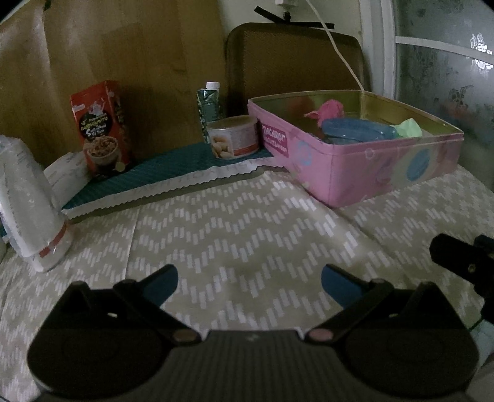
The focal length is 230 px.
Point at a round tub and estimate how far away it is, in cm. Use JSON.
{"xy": [234, 136], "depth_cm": 33.1}
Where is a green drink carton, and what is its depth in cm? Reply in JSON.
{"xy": [211, 106], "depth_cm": 41.4}
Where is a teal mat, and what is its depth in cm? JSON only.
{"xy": [148, 172], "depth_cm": 36.2}
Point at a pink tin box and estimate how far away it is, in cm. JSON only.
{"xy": [364, 173], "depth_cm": 21.0}
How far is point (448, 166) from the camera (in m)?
0.252
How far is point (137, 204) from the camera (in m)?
0.278
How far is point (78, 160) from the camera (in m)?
0.348
